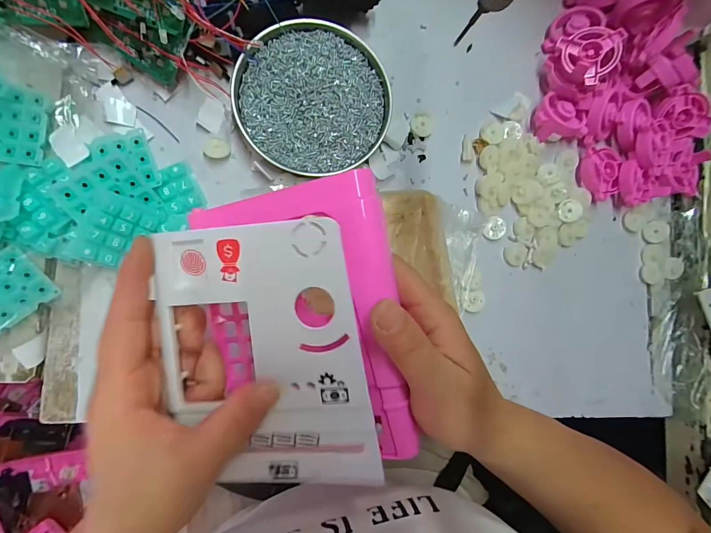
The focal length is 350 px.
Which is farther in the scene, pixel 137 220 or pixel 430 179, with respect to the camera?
pixel 430 179

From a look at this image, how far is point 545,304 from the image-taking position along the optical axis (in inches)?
14.07

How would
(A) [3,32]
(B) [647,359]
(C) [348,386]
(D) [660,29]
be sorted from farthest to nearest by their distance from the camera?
(B) [647,359]
(D) [660,29]
(A) [3,32]
(C) [348,386]

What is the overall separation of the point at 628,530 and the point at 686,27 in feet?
1.548

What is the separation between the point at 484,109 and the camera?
363 mm

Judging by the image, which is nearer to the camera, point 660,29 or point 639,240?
point 660,29

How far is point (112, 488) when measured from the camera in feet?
0.554

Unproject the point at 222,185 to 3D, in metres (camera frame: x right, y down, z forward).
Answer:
(-0.119, -0.072, 0.317)

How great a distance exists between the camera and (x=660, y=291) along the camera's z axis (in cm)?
38.6

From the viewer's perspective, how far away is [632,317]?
378 mm

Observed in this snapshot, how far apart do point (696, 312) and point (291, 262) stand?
1.451ft

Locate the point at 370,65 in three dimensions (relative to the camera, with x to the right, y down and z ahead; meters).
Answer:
(0.014, -0.187, 0.328)

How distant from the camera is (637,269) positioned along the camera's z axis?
0.384 metres

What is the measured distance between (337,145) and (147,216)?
0.563 ft

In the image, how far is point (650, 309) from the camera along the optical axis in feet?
1.260

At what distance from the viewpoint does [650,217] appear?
382 mm

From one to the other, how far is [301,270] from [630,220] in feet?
1.272

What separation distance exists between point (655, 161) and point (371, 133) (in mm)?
292

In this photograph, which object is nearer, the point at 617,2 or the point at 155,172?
the point at 155,172

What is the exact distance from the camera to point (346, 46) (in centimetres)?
32.2

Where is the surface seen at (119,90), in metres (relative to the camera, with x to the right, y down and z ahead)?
(-0.203, -0.151, 0.304)

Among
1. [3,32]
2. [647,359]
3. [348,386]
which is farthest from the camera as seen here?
[647,359]

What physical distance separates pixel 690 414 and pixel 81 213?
23.94 inches
